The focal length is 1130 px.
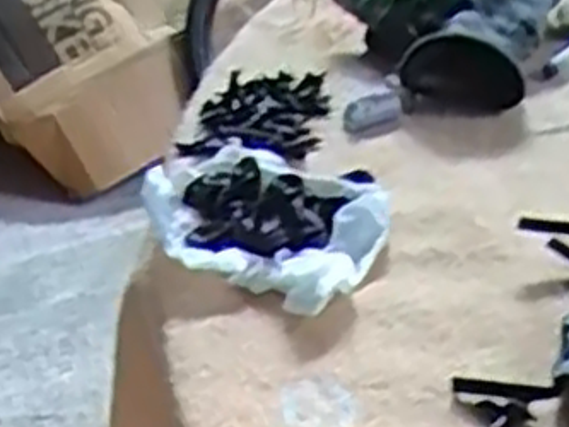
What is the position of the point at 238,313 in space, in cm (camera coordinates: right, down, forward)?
(-1.9, 4.1, 45.8)

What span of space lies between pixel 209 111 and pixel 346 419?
0.773ft

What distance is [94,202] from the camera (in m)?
2.195

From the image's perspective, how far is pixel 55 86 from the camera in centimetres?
220.6

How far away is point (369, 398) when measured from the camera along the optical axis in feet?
1.353

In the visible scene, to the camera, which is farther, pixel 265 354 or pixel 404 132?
pixel 404 132

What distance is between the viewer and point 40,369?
1.799 meters

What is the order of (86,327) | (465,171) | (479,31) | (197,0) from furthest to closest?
(197,0) > (86,327) > (479,31) > (465,171)

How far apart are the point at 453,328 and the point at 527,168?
0.435 ft

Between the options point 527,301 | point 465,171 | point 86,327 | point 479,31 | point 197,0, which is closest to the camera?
point 527,301

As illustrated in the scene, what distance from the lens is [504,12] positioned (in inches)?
25.00

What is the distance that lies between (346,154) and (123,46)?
1752mm

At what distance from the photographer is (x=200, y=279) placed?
1.562ft

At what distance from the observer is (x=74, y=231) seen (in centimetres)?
211.8

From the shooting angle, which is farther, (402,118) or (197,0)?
(197,0)

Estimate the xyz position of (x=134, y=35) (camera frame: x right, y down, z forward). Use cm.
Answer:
(-30.3, -36.0, 227.0)

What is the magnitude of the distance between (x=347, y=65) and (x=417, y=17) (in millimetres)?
48

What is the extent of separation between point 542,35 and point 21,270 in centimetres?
157.6

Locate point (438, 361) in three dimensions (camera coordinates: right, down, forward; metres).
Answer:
(0.058, 0.056, 0.429)

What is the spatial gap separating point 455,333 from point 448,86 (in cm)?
20.8

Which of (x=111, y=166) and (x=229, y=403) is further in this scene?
(x=111, y=166)

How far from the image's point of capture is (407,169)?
1.769 feet

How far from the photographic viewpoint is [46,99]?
2.209 m
